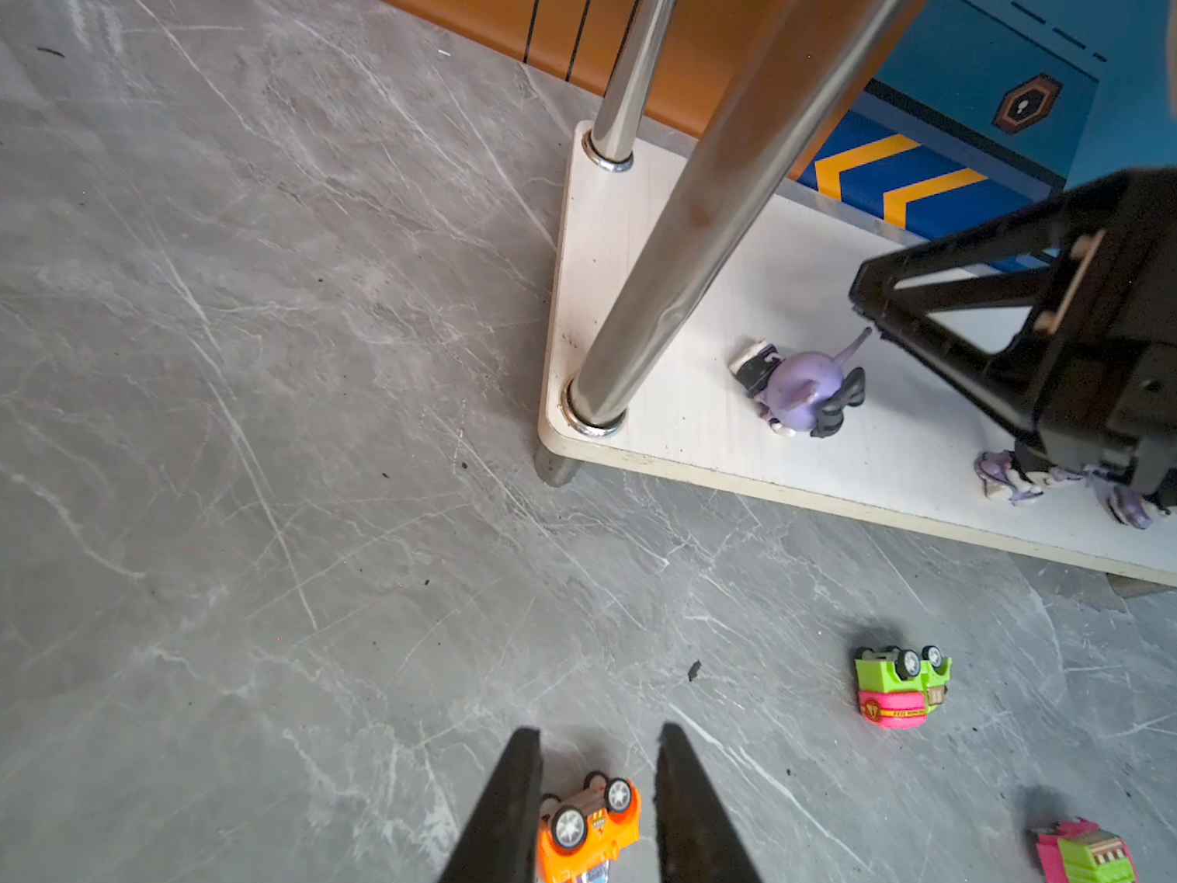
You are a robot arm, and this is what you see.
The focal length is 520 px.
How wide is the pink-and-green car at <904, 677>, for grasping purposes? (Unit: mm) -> 48 mm
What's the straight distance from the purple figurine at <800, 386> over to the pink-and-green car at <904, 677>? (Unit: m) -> 0.159 m
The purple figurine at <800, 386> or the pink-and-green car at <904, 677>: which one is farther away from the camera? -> the pink-and-green car
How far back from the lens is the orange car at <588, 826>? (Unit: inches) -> 7.8 in
